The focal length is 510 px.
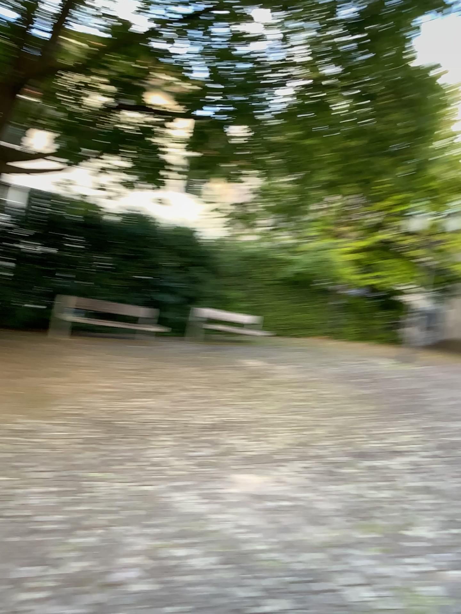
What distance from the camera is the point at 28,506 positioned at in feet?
8.95

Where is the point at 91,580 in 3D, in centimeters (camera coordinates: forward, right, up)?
(213, -58, -117)

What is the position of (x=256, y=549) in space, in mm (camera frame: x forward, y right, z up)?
(2572, 138, -1258)

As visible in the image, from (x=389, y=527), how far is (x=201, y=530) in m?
1.15

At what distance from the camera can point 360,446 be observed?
15.0 ft

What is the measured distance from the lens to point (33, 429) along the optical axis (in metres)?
4.02

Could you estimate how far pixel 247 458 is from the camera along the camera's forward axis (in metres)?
3.94

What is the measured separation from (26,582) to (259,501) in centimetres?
151

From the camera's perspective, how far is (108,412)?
4.66m

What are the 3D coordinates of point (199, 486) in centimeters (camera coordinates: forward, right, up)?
(326, -19, -120)

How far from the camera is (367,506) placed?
3312mm

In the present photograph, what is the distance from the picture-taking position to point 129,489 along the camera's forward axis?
3.09 metres

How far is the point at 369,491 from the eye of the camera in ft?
11.7

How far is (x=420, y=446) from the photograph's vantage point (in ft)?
15.7
